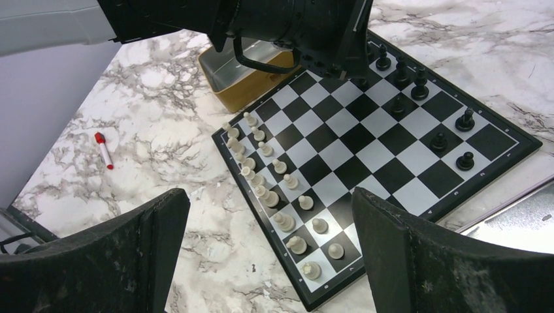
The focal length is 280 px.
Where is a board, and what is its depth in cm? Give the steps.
Location: (347, 145)
Opposite edges: (259, 224), (453, 84)
Apparent size = √((453 − 259)² + (224 − 84)²) = 239 px
Physical size ≈ 28.2 cm
Depth = focal length × physical size / apparent size = 280 × 28.2 / 239 = 33.0 cm
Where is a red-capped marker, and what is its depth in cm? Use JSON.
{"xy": [100, 140], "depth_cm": 55.7}
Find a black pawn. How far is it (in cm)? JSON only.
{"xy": [383, 61], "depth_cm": 36.9}
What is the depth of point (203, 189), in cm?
42.1
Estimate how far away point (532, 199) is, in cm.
26.6
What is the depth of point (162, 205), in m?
0.12
